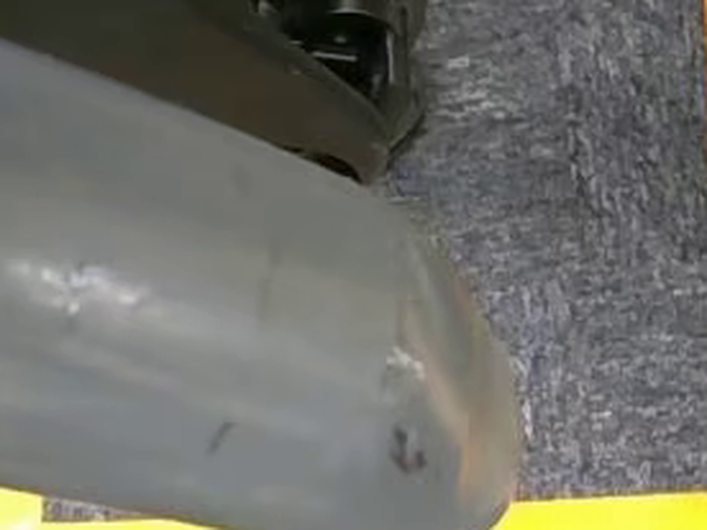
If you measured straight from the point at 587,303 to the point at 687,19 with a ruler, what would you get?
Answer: 207 mm
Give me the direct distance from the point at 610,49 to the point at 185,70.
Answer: 592 mm
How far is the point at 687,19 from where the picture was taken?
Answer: 806 mm
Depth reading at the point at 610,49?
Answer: 809 mm
